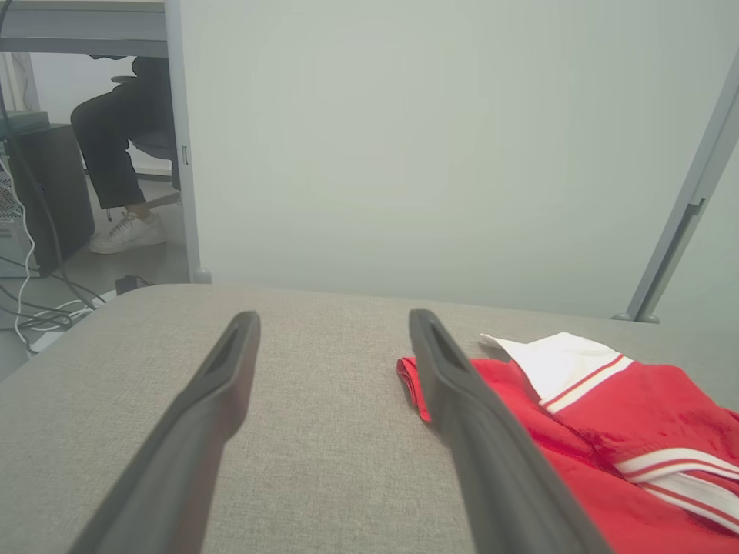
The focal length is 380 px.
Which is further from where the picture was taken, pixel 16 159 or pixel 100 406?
pixel 16 159

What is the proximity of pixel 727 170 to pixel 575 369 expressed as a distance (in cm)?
71.1

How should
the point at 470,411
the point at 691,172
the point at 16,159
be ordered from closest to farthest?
the point at 470,411
the point at 691,172
the point at 16,159

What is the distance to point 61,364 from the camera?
1.124ft

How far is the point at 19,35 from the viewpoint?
2.209 feet

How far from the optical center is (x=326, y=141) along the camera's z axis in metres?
0.73

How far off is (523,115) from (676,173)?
32.6 cm

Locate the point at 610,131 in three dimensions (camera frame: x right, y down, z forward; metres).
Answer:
(0.439, -0.267, 0.726)

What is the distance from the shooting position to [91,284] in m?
1.26

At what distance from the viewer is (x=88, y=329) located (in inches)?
16.03

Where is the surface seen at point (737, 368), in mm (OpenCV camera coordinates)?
(428, 107, 448)

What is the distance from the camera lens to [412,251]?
824 mm

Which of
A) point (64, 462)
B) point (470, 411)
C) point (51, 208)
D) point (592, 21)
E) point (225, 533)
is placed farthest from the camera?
point (51, 208)

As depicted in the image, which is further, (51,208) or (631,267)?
(51,208)

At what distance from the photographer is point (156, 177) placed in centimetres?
224.6

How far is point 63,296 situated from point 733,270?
1808 millimetres

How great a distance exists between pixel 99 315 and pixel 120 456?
0.848 feet

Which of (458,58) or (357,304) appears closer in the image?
(357,304)

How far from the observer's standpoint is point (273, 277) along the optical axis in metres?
0.85

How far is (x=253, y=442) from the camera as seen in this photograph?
27.3 cm

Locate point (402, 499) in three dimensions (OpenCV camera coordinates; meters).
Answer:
(0.022, 0.149, 0.248)

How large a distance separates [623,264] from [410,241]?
0.45 m

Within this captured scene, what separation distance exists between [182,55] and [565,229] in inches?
31.90
